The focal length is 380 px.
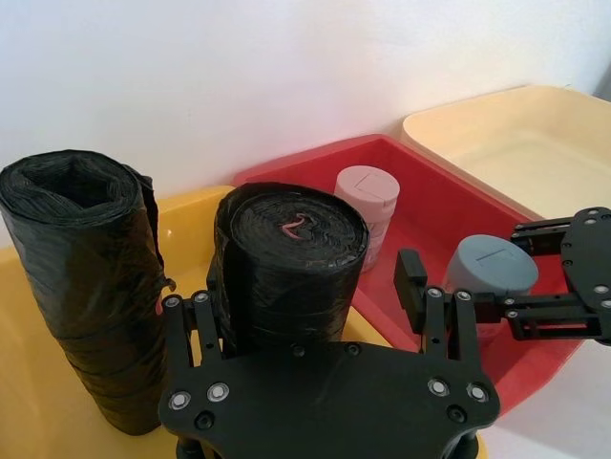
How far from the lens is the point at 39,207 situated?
112 millimetres

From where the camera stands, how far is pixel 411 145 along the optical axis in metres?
0.399

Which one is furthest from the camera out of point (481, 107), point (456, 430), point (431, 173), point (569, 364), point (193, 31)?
point (481, 107)

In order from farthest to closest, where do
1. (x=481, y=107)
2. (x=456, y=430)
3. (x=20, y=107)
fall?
1. (x=481, y=107)
2. (x=20, y=107)
3. (x=456, y=430)

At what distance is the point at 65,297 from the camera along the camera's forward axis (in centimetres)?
12.8

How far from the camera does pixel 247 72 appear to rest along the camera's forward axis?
0.281 metres

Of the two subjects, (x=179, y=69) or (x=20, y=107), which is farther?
(x=179, y=69)

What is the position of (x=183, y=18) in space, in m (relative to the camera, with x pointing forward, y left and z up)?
(0.233, 0.075, 0.132)

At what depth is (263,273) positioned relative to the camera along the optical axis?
12.0cm

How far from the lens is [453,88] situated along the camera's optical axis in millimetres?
480

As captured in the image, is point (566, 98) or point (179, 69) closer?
point (179, 69)

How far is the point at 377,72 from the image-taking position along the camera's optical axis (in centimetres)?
37.6

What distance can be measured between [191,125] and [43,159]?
15.5 cm

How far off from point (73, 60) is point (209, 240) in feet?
0.505

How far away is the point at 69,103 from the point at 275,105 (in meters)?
0.153

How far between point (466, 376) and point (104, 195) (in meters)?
0.131

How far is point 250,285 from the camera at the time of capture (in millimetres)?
126

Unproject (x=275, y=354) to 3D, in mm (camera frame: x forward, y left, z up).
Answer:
(117, 9, -38)

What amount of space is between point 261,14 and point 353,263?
0.224 metres

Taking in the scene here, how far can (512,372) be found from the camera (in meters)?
0.193

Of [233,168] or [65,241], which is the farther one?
[233,168]

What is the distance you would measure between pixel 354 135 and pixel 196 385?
0.342 meters

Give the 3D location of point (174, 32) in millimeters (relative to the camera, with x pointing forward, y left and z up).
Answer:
(233, 82, 124)
